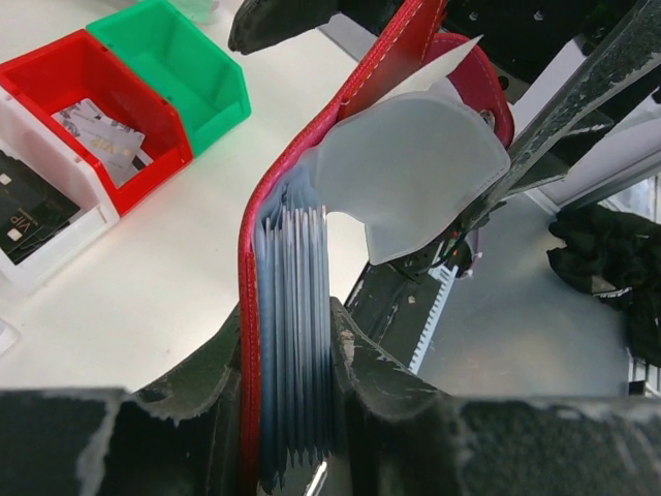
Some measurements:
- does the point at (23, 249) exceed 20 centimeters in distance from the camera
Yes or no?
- yes
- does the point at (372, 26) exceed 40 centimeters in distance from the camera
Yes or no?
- no
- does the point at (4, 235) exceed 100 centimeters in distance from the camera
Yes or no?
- no
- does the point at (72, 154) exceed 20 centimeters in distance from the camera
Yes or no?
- yes
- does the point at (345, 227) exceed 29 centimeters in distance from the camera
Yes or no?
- yes
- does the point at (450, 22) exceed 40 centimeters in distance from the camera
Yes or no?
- no
